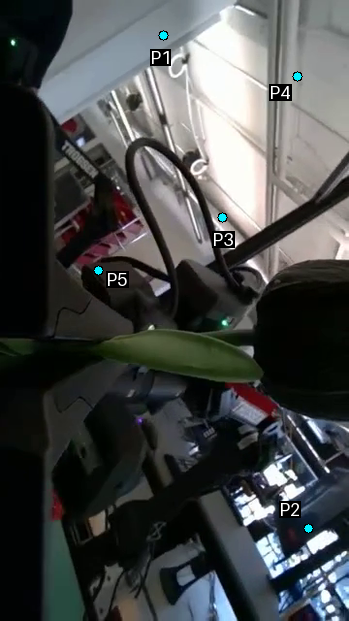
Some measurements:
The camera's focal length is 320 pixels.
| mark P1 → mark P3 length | 2.90 m |
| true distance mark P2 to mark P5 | 1.17 m |
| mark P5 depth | 0.22 m |
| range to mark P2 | 1.00 m |
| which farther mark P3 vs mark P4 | mark P3 |
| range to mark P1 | 2.61 m |
